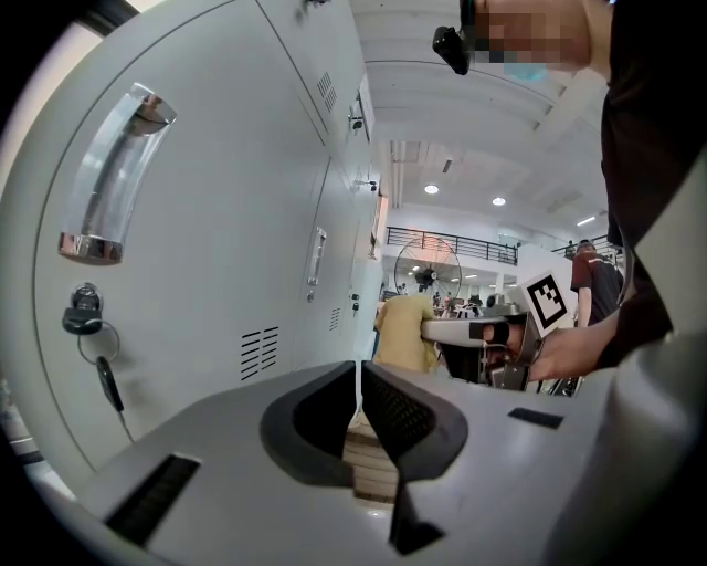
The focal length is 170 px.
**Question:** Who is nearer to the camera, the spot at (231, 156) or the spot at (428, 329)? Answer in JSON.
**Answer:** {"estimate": "spot at (231, 156)"}

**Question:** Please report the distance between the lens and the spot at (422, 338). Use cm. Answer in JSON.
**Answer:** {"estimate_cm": 19.3}

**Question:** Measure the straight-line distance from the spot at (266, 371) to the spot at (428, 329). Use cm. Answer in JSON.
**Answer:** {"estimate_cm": 22.6}

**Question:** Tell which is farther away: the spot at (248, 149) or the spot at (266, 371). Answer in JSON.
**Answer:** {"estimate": "spot at (266, 371)"}

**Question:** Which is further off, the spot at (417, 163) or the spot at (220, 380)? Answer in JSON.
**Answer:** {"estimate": "spot at (417, 163)"}

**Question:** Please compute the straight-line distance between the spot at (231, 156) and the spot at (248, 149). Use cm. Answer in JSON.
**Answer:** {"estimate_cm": 2.3}

